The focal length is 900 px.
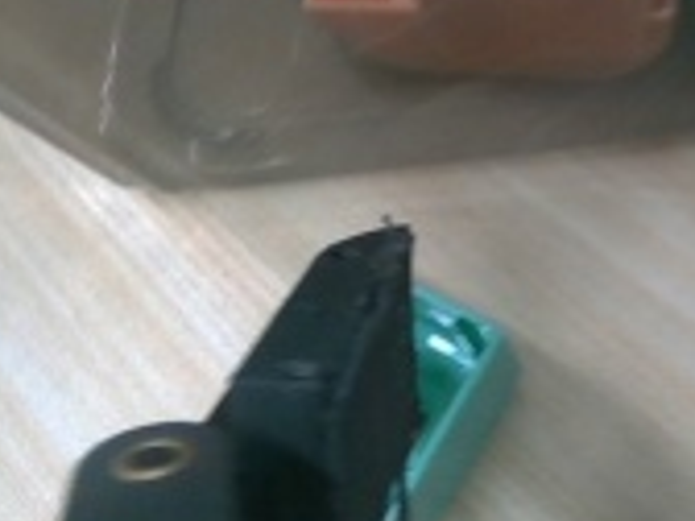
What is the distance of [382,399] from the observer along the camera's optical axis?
0.277 feet

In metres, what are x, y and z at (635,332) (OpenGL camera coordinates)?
(0.047, -0.012, -0.143)

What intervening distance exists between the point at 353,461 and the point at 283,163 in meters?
0.105

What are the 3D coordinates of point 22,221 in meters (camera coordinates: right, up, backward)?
(-0.062, 0.008, -0.193)

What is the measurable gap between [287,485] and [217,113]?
0.386 ft

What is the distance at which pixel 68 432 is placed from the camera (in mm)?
171

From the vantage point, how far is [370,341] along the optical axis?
0.081 m

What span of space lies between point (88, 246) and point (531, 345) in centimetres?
8.9

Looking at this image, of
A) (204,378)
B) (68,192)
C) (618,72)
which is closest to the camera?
(618,72)

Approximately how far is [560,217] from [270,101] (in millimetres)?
61

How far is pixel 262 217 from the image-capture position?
0.175 meters

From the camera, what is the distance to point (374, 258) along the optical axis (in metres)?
0.096

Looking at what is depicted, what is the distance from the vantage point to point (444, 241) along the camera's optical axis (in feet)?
0.526

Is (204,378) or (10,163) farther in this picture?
(10,163)

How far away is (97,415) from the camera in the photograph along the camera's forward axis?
0.558 ft

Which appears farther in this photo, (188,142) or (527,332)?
(188,142)

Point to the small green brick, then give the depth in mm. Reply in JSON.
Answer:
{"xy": [469, 378], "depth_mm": 125}

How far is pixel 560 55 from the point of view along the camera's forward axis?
14.1cm
